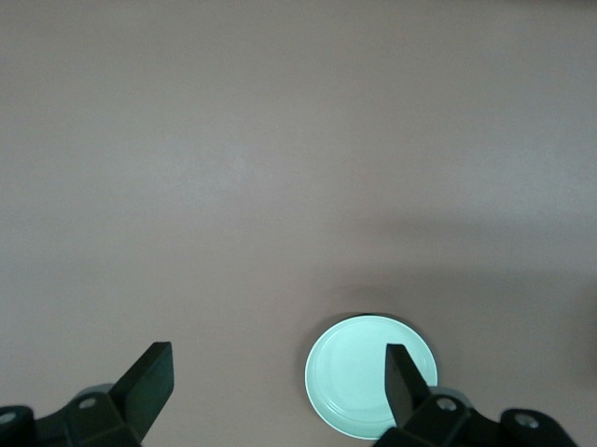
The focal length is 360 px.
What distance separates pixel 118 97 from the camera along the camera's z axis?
0.53 meters

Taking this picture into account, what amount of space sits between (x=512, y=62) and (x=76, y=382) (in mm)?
821

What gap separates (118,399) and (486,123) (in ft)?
1.81

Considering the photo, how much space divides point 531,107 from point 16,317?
835 mm

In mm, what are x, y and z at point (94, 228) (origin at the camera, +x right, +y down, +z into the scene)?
(-313, 0, 546)

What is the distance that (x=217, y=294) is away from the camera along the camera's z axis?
0.55 metres

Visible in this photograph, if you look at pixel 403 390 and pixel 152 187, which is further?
pixel 152 187

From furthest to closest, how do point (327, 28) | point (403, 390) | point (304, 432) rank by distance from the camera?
point (304, 432) → point (327, 28) → point (403, 390)

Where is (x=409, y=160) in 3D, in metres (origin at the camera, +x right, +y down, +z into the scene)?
(0.155, -0.097, 0.519)

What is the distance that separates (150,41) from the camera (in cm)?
52.0

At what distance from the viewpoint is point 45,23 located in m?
0.52

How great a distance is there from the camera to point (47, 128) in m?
0.54

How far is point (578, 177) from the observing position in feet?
1.68

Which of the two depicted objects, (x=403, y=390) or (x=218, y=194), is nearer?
(x=403, y=390)

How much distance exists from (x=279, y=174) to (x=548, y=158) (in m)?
0.38

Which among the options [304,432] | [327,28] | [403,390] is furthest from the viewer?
[304,432]

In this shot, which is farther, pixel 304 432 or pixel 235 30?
pixel 304 432

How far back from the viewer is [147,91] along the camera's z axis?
52.5 centimetres

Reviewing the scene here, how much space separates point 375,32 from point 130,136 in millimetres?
385

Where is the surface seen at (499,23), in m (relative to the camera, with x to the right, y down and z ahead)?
(0.277, -0.286, 0.502)

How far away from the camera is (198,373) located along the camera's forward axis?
561 mm

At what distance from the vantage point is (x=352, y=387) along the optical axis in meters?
0.55

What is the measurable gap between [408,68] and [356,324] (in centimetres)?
37.7
